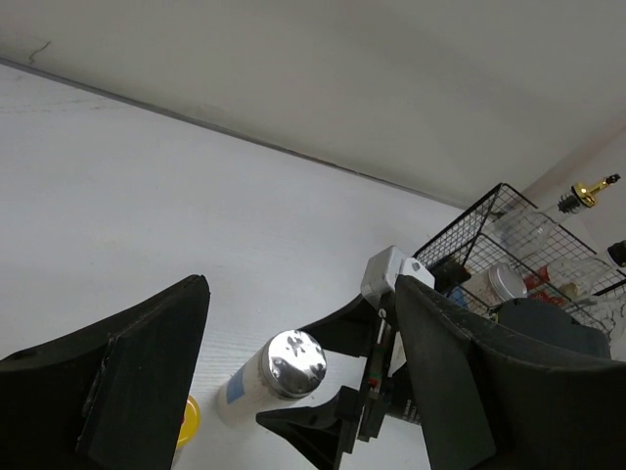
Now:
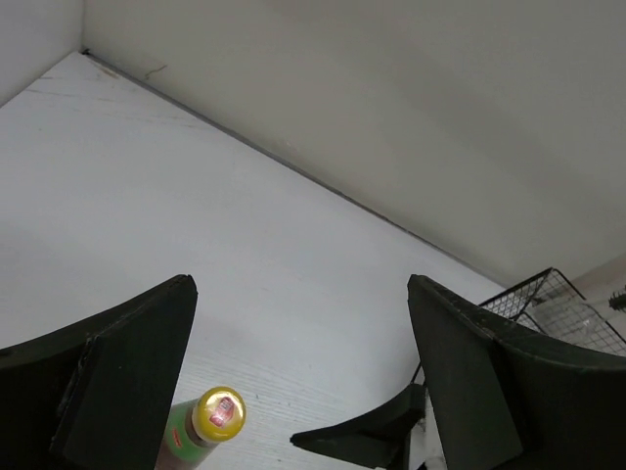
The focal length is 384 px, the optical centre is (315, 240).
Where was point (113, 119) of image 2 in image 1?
[1, 116]
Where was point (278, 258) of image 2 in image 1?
[226, 230]
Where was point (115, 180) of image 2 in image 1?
[22, 186]
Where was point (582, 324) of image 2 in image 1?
[537, 232]
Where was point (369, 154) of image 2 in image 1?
[301, 100]
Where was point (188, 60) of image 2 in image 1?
[72, 30]
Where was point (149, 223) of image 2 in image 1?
[74, 225]
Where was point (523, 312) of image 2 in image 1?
[480, 234]
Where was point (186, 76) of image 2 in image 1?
[77, 51]
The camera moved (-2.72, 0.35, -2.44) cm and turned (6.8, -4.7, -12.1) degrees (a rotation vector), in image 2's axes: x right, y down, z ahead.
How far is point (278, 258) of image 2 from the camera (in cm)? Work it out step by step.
Match in image 1: (226, 230)
Lens distortion: small
Without the rotation = (226, 230) rotated by (-6.8, 4.7, 12.1) degrees = (258, 260)
Parallax in x = 258 - 278 = -20 px
Pixels from centre = 258 - 315 = -57 px
Depth = (focal length * move right - pixels from centre * move ahead) / parallax = (384 * (-2.72) - (-57) * (-2.44)) / (-20) = (-1044.48 - 139.08) / (-20) = -1183.56 / (-20) = 59.2 cm
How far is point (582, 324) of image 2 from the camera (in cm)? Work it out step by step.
Match in image 1: (537, 232)
Lens distortion: small
Without the rotation = (537, 232) rotated by (-6.8, 4.7, 12.1) degrees = (576, 332)
Parallax in y = 332 - 324 = 8 px, too small to triangulate
Depth by eye: about 49.8 cm
